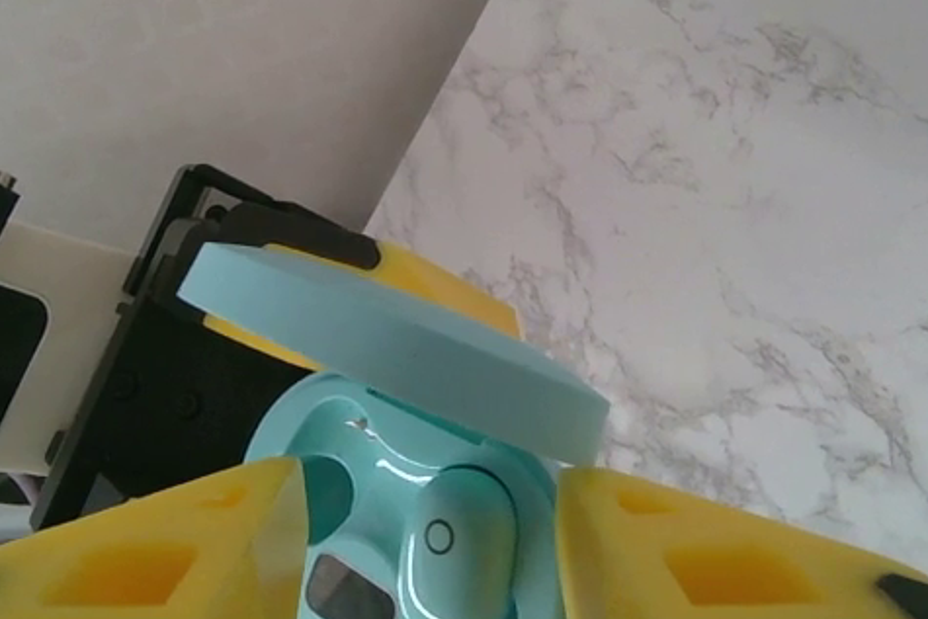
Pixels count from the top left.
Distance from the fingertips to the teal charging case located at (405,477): 1.5 centimeters.
